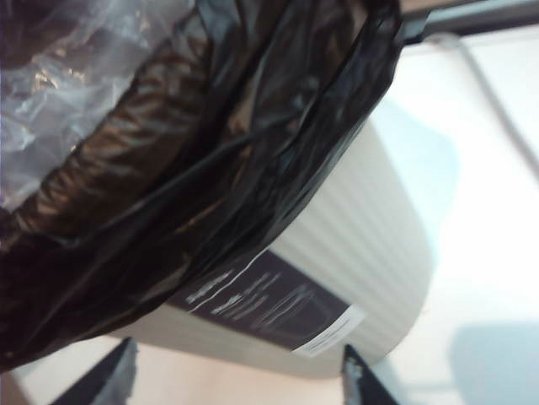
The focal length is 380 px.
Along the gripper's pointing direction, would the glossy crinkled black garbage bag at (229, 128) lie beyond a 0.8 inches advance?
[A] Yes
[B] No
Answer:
[A]
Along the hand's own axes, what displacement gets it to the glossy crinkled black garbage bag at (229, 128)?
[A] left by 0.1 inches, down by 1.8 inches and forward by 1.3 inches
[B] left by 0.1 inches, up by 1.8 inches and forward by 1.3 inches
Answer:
[B]
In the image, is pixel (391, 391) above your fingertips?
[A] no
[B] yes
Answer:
[A]
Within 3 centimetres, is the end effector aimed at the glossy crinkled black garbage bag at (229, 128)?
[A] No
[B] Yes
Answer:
[A]
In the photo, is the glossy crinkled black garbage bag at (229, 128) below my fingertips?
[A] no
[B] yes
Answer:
[A]
